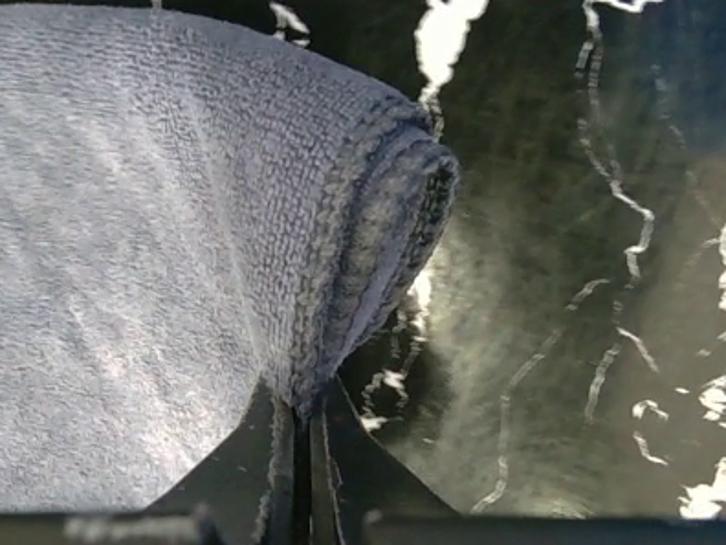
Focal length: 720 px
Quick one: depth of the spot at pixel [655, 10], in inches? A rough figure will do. 6 in
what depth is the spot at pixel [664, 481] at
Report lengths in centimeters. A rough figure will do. 22 cm
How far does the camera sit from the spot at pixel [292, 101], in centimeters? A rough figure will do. 13 cm
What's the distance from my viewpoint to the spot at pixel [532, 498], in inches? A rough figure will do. 9 in
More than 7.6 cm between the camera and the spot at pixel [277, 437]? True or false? True
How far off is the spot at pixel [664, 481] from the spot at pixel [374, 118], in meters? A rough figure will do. 0.15 m
